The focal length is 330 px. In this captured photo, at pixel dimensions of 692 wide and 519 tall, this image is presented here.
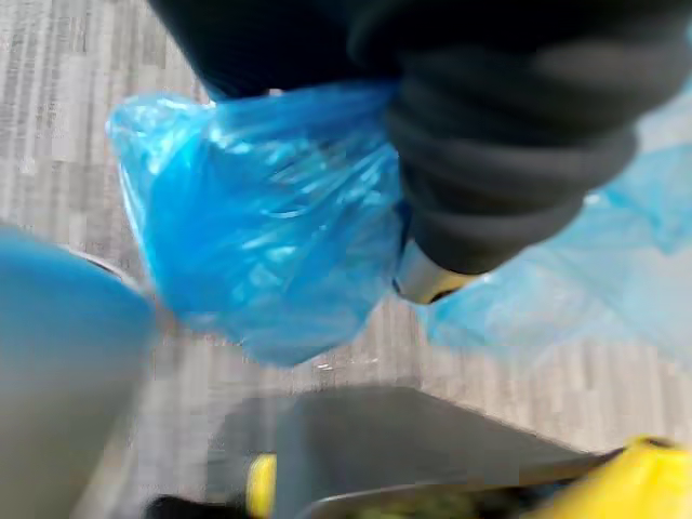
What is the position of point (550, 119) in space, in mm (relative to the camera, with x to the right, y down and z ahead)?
(28, -21, 47)

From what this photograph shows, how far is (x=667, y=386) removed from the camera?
3.044 feet

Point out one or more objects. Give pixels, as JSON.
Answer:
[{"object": "blue bag", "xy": [270, 237]}]

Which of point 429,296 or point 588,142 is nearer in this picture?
point 588,142

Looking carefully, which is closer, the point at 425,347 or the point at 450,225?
the point at 450,225

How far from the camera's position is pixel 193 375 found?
0.487m

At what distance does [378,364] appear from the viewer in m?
0.608

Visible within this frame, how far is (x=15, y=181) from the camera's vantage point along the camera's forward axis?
43.3cm

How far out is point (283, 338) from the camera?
106 mm

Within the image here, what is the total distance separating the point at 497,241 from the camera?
6.8 cm

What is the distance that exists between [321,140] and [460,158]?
0.117ft

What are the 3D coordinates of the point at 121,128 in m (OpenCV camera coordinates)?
(-0.067, -0.040, 0.093)

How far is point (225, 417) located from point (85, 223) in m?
0.344

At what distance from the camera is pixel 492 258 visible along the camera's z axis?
0.077 m

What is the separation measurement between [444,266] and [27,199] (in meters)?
0.591

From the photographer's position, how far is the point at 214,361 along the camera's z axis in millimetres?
502

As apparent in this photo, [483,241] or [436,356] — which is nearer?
[483,241]
